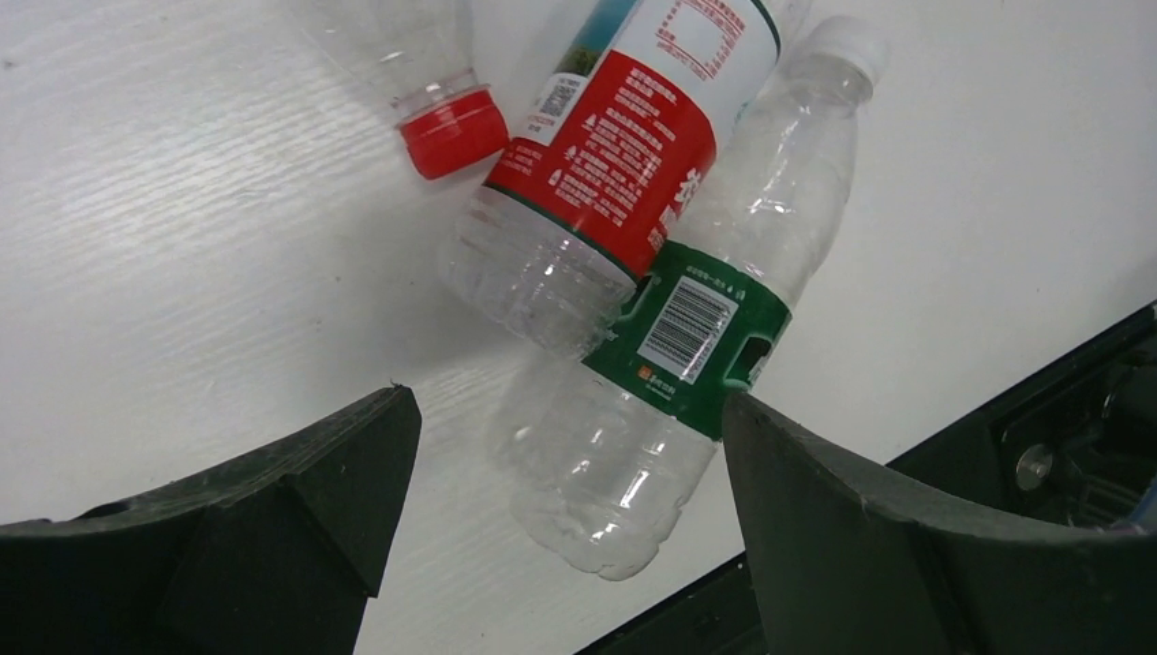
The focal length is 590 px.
the red label breadth (millimeters) = 47
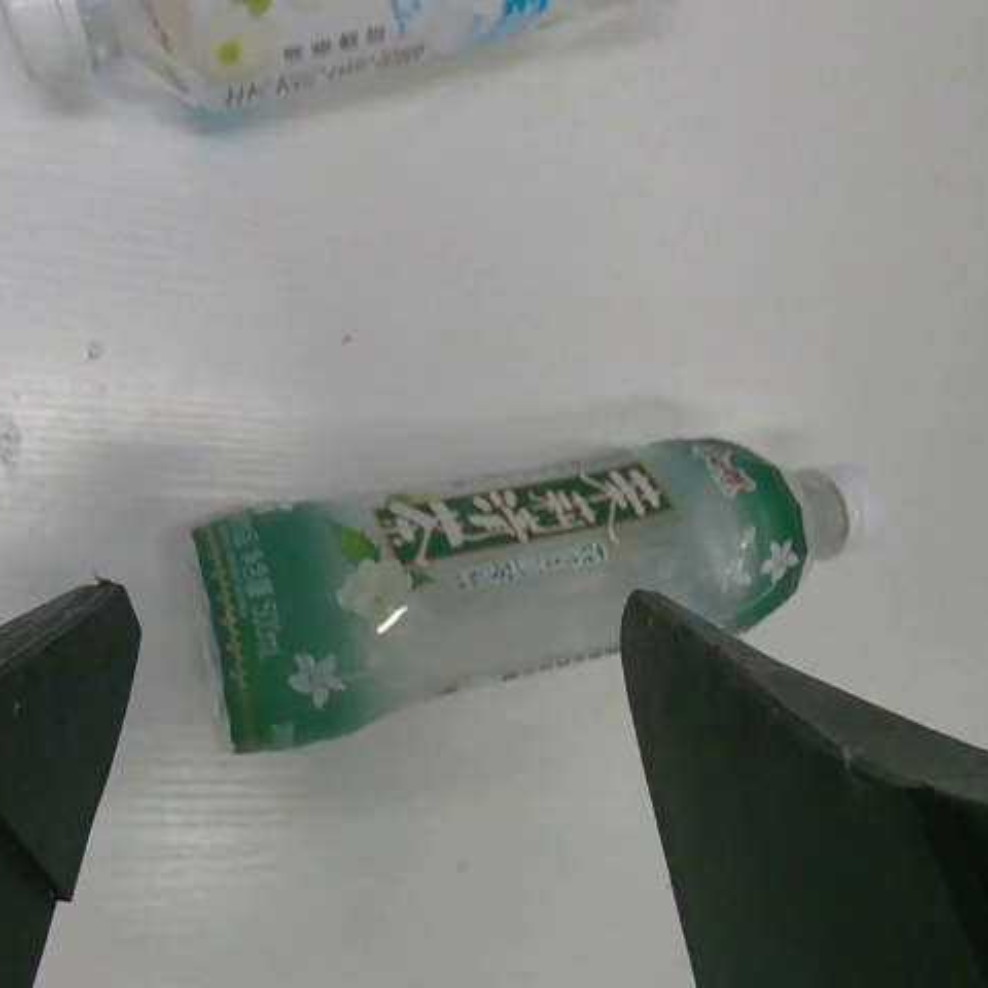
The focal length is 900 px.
the bottle located at (x=394, y=597) breadth (millimeters) = 54
